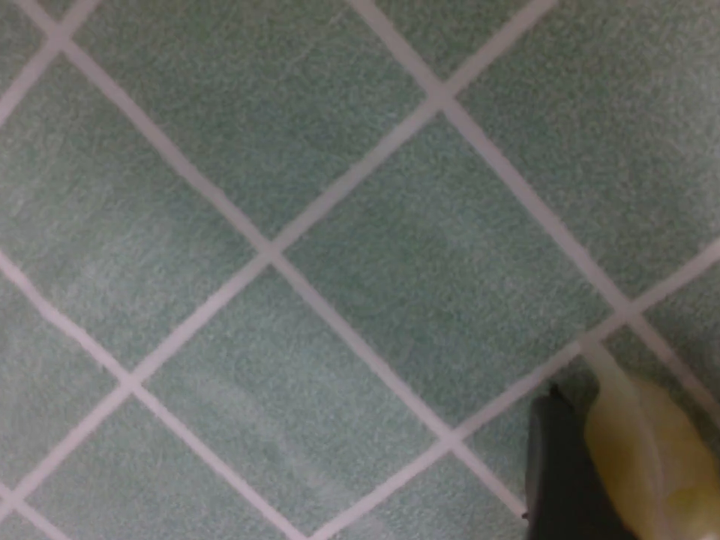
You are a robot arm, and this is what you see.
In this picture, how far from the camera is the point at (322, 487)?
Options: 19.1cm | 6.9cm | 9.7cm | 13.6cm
13.6cm
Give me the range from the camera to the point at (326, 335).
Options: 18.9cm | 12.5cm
12.5cm
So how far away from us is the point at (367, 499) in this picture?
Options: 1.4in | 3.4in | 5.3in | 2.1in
5.3in
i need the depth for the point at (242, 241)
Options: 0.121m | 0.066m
0.121m
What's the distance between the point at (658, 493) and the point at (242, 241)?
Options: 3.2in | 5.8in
3.2in
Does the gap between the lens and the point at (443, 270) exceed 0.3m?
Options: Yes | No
No
